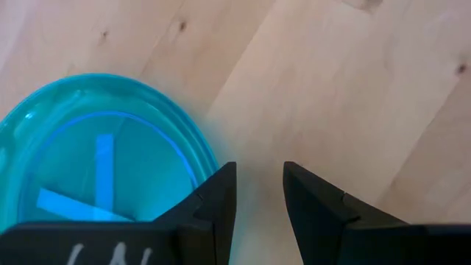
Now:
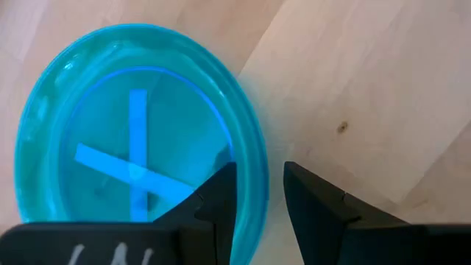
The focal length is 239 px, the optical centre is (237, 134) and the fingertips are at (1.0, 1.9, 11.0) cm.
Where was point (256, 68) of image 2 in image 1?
[219, 115]
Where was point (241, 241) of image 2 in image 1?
out of view
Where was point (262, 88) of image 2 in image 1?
[224, 133]
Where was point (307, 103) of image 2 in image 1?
[266, 146]
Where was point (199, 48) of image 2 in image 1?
[162, 98]
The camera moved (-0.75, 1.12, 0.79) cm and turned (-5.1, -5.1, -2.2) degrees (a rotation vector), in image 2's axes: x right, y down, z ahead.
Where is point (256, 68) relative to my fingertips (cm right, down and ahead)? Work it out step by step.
In image 1: (219, 115)
Lens distortion: small
Corrected for the turn = (219, 115) rotated by (5.1, 5.1, 2.2) degrees = (241, 93)
Disparity in y = 93 − 68 = 25 px
Pixels from centre = 93 − 134 = -41 px
Depth = (focal length × move down − pixels from centre × move ahead) / disparity = (239 × 1.12 − (-41) × 0.79) / 25 = (267.68 − (-32.39)) / 25 = 300.07 / 25 = 12.0 cm
Right of the camera = (x − centre x) × depth / focal length = (256 − 237) × 12.0 / 239 = 1.0 cm
Down from the camera = (y − centre y) × depth / focal length = (68 − 134) × 12.0 / 239 = -3.3 cm
From the fingertips = (right, down, depth) − fingertips = (1.0, -3.3, 12.0) − (1.0, 1.9, 11.0) = (0.0, -5.2, 1.0) cm
Between the fingers? no
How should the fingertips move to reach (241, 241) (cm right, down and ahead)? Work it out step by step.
In image 1: out of view, so can't triangulate
Depth by eye ≈ 12.3 cm
Right of the camera = (x − centre x) × depth / focal length = (241 − 237) × 12.3 / 239 = 0.2 cm
Down from the camera = (y − centre y) × depth / focal length = (241 − 134) × 12.3 / 239 = 5.5 cm
From the fingertips = (right, down, depth) − fingertips = (0.2, 5.5, 12.3) − (1.0, 1.9, 11.0) = (-0.8, 3.6, 1.3) cm
Between the fingers? no
